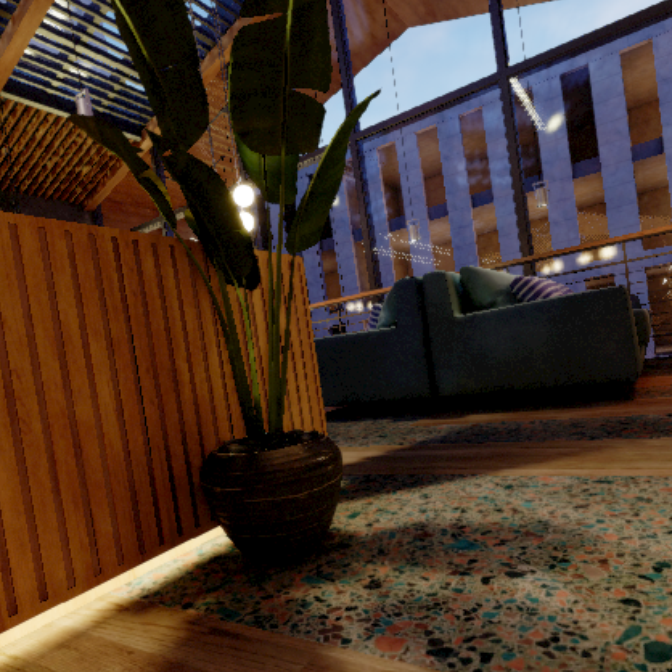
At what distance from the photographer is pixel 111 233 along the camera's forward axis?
3.81 feet

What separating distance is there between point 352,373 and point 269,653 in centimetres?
278

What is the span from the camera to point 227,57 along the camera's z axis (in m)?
8.42

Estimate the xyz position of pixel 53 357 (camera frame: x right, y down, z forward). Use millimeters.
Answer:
(-567, 45, 991)

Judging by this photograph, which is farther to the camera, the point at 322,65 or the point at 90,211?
the point at 90,211

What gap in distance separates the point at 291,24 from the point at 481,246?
102ft

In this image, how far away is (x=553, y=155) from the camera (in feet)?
72.5

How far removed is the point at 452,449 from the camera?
2.08 meters

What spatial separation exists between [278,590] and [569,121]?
1196 inches

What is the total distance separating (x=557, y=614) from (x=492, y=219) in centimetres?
2798

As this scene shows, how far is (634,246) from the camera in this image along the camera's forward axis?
20776 millimetres

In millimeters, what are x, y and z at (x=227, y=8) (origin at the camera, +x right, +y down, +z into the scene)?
(-1615, -4721, 7874)

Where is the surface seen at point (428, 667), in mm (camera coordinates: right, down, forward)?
(125, 453, 672)

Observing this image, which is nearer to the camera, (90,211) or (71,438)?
(71,438)

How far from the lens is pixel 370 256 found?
7.36m

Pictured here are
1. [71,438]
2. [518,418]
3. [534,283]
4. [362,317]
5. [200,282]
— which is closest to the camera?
[71,438]

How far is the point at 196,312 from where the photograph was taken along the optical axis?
136cm

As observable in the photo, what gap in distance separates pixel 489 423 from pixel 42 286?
2.15 metres

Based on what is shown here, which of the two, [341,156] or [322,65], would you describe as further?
[341,156]

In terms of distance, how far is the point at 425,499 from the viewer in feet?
4.75

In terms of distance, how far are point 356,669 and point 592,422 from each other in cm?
193

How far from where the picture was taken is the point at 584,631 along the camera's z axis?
0.73m

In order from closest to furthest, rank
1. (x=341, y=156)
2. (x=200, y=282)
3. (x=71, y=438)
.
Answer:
1. (x=71, y=438)
2. (x=341, y=156)
3. (x=200, y=282)
